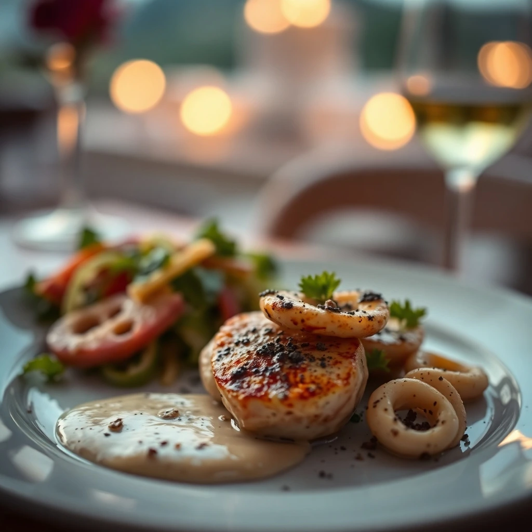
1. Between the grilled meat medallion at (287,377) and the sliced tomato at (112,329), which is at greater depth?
sliced tomato
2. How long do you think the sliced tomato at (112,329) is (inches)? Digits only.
2.5
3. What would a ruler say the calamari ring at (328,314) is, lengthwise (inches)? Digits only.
1.9
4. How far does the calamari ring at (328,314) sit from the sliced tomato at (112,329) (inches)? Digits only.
5.2
